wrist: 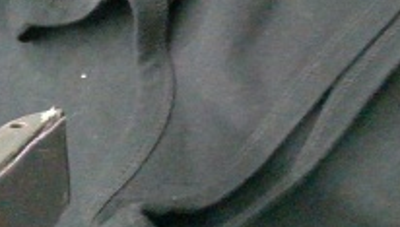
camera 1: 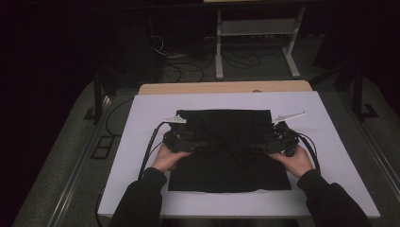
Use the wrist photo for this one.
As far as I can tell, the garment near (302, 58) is one hundred sixty-nine millimetres from the camera.
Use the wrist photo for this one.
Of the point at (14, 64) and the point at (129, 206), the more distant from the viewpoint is the point at (14, 64).
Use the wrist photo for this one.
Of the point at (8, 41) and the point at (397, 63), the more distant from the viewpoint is the point at (8, 41).
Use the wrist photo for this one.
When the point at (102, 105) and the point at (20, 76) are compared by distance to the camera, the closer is the point at (102, 105).
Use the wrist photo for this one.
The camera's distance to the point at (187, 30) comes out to one hundred ninety-nine millimetres.
